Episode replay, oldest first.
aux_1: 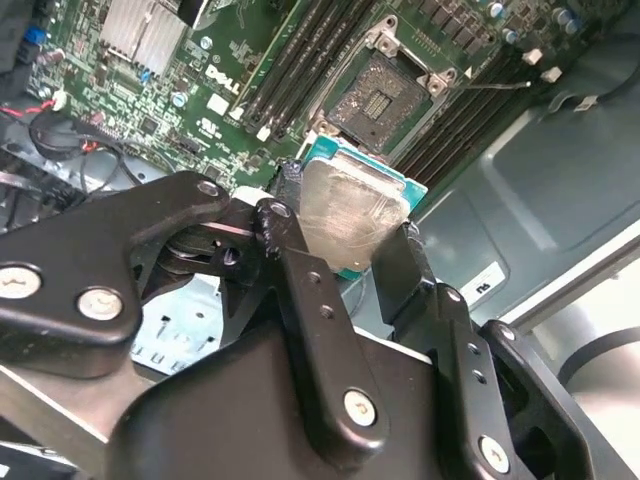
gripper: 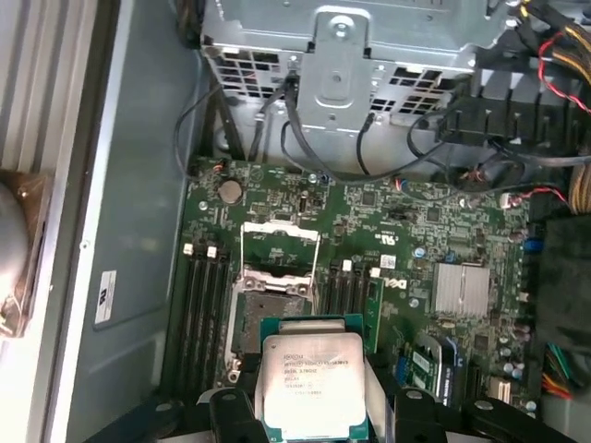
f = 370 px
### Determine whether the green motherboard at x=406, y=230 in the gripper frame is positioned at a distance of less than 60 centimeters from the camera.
yep

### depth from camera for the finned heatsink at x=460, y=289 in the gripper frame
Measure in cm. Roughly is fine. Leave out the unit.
31

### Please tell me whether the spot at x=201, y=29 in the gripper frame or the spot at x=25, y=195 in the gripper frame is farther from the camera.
spot at x=25, y=195 in the gripper frame

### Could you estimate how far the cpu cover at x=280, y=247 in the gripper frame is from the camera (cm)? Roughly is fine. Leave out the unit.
32

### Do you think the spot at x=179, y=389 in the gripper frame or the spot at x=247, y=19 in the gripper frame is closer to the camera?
spot at x=247, y=19 in the gripper frame

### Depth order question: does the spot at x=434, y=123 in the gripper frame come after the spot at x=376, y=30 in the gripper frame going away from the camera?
yep

